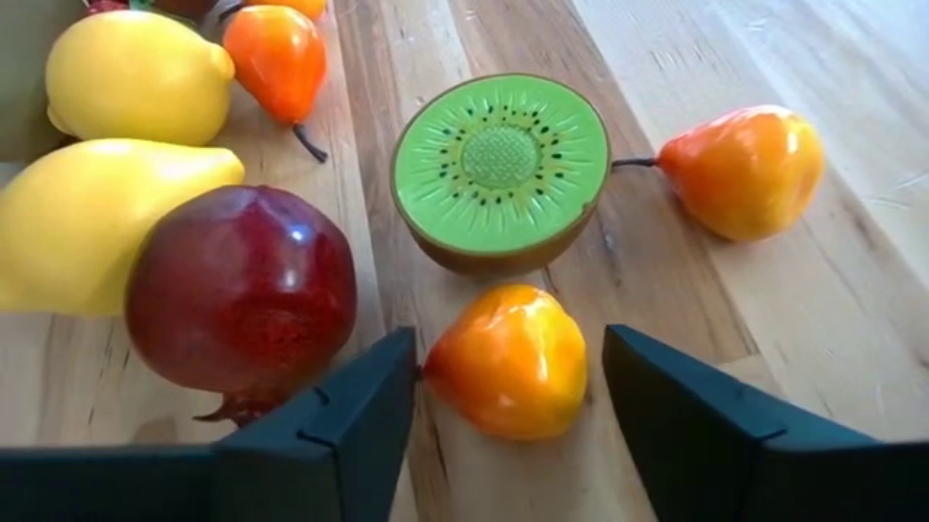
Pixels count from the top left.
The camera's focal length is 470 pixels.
Estimate the distance from the camera to the dark red fruit located at <243, 292>.
8.8 centimeters
How much is the width of the dark red fruit located at <243, 292>?
4.5 centimeters
Judging by the image, how wide do you think the orange pear-shaped toy fruit located at <504, 369> is?
3.0 centimeters
Please report the distance between the lens and the orange pear-shaped toy fruit located at <504, 369>.
9.0 centimeters
